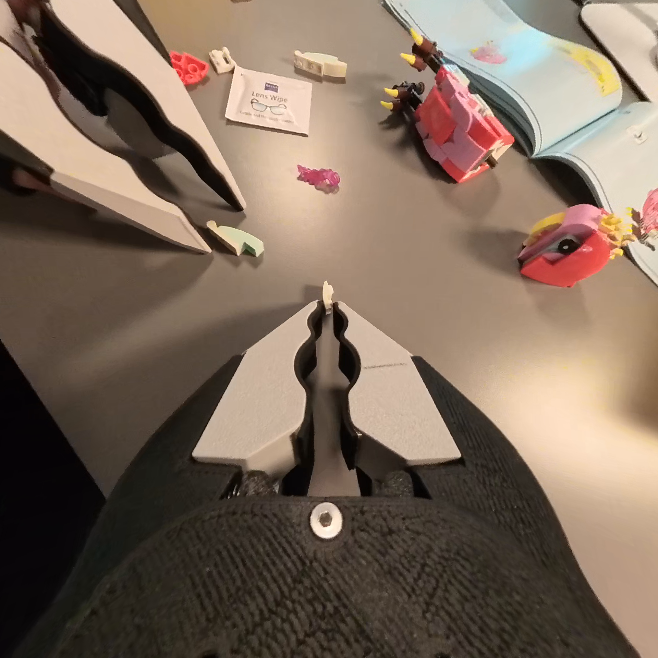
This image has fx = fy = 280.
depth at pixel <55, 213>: 15 centimeters.
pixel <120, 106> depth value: 14 centimeters.
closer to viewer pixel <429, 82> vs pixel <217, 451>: Pixel <217, 451>.
